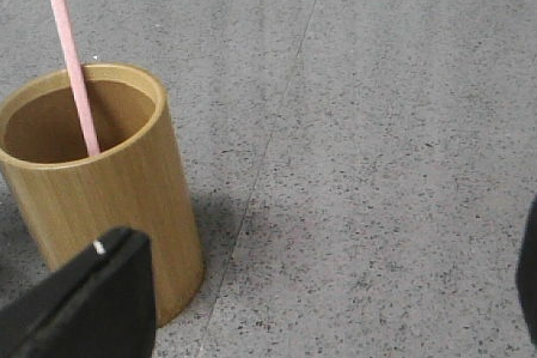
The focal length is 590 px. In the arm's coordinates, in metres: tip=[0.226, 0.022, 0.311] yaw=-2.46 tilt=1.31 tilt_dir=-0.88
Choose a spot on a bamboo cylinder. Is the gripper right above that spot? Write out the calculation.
Bamboo cylinder: at (73, 195)
Where the gripper would land: below the picture
Error right in the picture ~ -0.118 m
Error up in the picture ~ 0.113 m
Picture right, in the arm's axes = (cos(yaw), sin(yaw)) = (cos(-2.46), sin(-2.46)) = (-0.777, -0.630)
Picture up, in the arm's axes = (-sin(yaw), cos(yaw)) = (0.630, -0.777)
Move = error right * picture right + error up * picture up = -0.118 * (-0.777, -0.630) + 0.113 * (0.630, -0.777) = (0.163, -0.013) m
New position = tip + move = (0.226, 0.022) + (0.163, -0.013) = (0.389, 0.009) m
Distance to move = sqrt(0.163**2 + (-0.013)**2) = 0.164 m
Lined up (within 0.02 m)? 0.164 >= 0.02, so no
